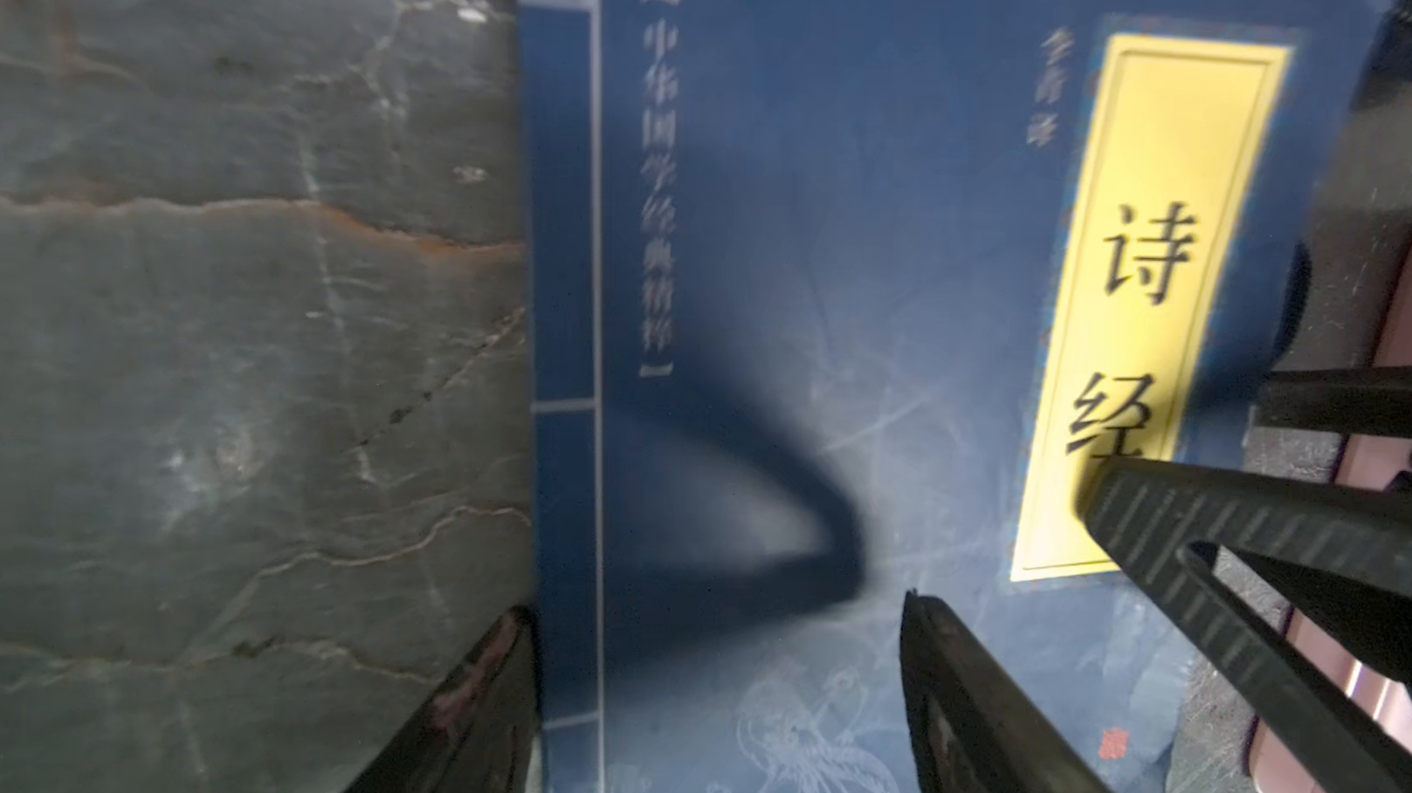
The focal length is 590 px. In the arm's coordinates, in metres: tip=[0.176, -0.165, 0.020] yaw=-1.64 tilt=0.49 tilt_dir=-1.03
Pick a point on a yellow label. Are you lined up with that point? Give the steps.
Yellow label: pixel (1188, 96)
Going straight down, the gripper lands at: (713, 645)
Gap right in the picture: about 0.076 m
Gap up in the picture: about 0.081 m
Picture right, in the arm's axes = (cos(yaw), sin(yaw)) = (cos(-1.64), sin(-1.64)) = (-0.069, -0.998)
Picture up, in the arm's axes = (-sin(yaw), cos(yaw)) = (0.998, -0.069)
Move = gap right * picture right + gap up * picture up = 0.076 * (-0.069, -0.998) + 0.081 * (0.998, -0.069) = (0.076, -0.081) m
Goal = tip + move = (0.176, -0.165) + (0.076, -0.081) = (0.252, -0.246) m
Distance to move = sqrt(0.076^2 + (-0.081)^2) = 0.111 m
Lined up (within 0.02 m)? 0.111 >= 0.02, so no
